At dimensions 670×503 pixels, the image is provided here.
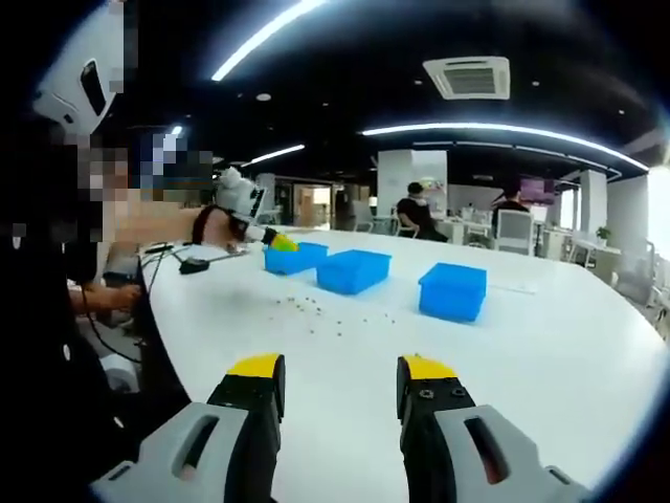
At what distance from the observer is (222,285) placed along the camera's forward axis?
458mm

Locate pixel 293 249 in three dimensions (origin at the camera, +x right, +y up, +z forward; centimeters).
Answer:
(-7.8, 0.5, 36.4)

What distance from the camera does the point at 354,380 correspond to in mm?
205

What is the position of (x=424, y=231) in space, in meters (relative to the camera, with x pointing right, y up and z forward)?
(1.054, 0.275, 2.628)

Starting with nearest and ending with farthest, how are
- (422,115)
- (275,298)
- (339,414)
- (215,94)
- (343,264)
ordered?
1. (339,414)
2. (275,298)
3. (343,264)
4. (215,94)
5. (422,115)

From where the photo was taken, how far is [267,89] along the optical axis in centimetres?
236.4

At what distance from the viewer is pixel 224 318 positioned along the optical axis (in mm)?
318

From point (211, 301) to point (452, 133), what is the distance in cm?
484.0

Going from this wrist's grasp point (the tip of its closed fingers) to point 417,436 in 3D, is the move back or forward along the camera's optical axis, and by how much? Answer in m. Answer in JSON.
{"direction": "back", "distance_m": 0.076}

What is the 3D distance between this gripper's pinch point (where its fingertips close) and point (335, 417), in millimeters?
96

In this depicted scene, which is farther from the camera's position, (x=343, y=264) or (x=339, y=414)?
(x=343, y=264)

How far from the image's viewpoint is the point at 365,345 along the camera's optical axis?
0.271 meters

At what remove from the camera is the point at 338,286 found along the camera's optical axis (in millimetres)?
452

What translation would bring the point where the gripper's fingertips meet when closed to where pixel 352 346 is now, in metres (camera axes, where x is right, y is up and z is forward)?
(0.004, -0.066, 0.141)

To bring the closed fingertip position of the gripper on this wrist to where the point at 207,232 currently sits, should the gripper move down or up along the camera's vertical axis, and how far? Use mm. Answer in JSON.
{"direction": "up", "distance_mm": 92}

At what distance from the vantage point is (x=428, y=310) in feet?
1.151

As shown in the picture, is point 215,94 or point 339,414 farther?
point 215,94

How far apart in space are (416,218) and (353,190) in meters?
2.305

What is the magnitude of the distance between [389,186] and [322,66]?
3325 mm

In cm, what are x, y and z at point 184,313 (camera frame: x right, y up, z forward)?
(-27.7, -10.8, 31.2)

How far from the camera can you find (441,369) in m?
0.085

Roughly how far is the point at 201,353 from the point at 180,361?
0.106ft

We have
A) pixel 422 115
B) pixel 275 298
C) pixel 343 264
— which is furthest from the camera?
pixel 422 115

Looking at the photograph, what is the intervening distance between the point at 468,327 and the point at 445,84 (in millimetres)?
2713

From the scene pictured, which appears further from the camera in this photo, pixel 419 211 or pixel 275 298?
pixel 419 211

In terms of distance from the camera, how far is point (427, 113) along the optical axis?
2.842 metres

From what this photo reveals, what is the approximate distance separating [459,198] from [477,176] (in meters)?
0.710
